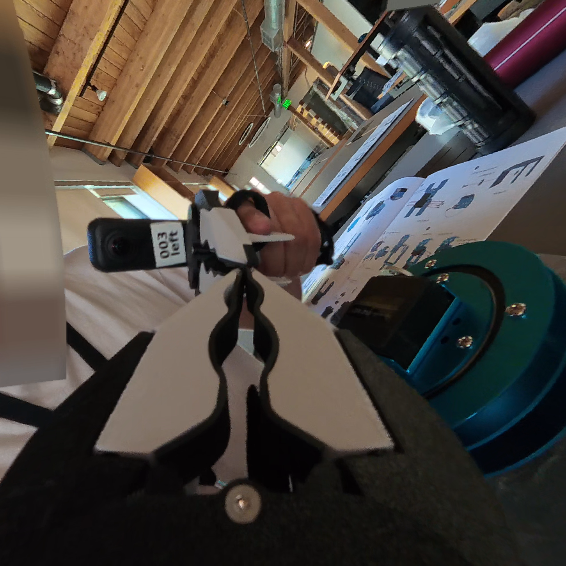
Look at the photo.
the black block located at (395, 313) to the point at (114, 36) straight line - 471.9 cm
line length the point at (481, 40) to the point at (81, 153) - 477.7 cm
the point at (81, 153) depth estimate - 400.9 cm
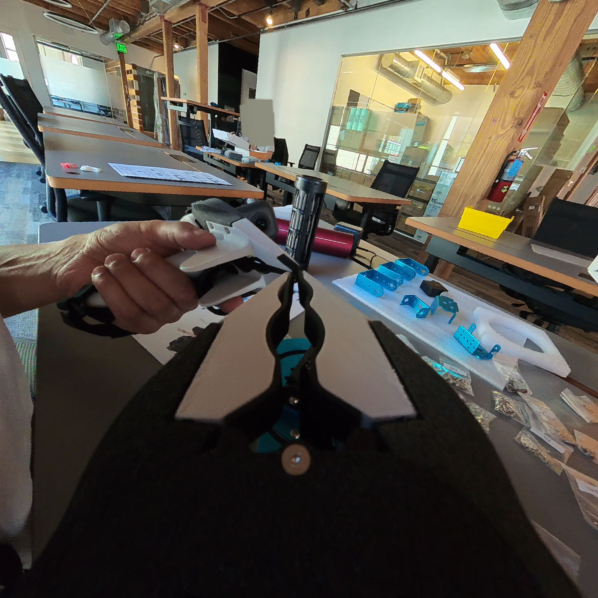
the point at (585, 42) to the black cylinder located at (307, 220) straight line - 435.5 cm
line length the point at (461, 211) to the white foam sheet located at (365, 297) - 237.0 cm
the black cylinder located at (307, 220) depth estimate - 45.1 cm
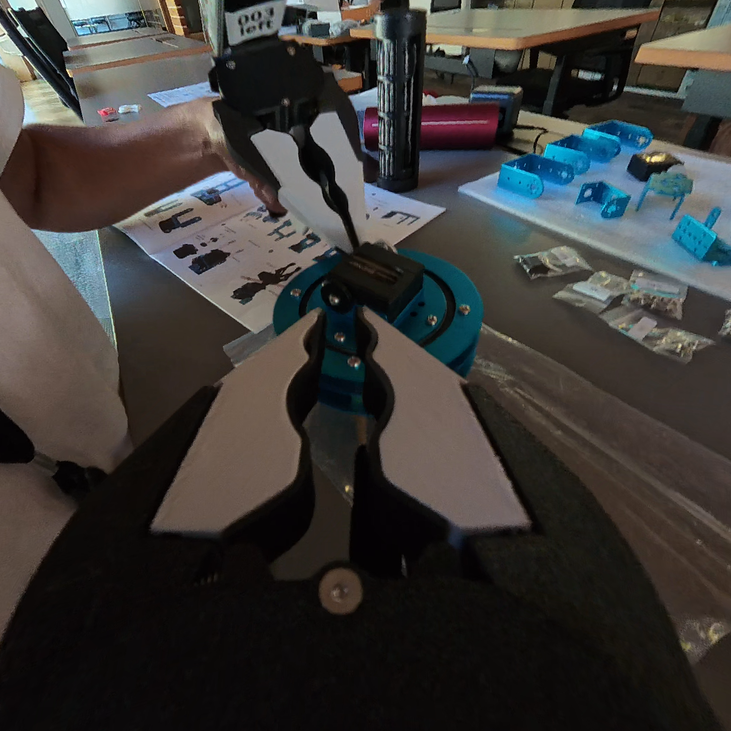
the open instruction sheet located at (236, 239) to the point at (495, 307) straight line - 29.9 cm
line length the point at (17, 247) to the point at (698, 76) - 146.2 cm
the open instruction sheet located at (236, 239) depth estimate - 42.9 cm
